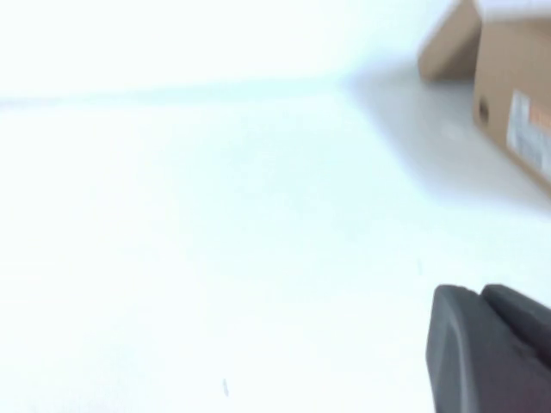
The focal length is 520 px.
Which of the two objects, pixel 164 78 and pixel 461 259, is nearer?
pixel 461 259

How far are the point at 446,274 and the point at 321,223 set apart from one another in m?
0.09

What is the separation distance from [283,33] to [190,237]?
0.912 ft

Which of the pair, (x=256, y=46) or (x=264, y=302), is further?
(x=256, y=46)

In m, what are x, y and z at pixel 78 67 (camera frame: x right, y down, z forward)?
(-0.198, -0.149, 0.536)

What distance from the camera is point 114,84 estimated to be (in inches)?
21.66

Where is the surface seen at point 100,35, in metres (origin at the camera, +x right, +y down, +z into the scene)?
(-0.171, -0.177, 0.521)

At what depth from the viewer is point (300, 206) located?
15.49 inches

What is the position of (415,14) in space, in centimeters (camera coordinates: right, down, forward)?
(15.1, -21.1, 55.4)

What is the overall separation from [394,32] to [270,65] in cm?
13.7

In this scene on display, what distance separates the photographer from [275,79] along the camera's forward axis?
571 millimetres

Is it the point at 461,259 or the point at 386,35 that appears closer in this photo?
the point at 461,259

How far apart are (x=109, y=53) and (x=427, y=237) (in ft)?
1.21

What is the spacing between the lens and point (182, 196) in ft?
1.35

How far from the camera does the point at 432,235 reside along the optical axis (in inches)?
14.22

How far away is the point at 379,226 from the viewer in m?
0.37

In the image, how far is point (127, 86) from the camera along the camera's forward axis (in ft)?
1.81

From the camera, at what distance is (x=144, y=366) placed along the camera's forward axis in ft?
0.96

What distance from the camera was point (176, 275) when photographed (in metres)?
0.34

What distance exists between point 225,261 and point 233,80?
27.9 cm

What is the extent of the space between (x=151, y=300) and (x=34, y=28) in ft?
1.10
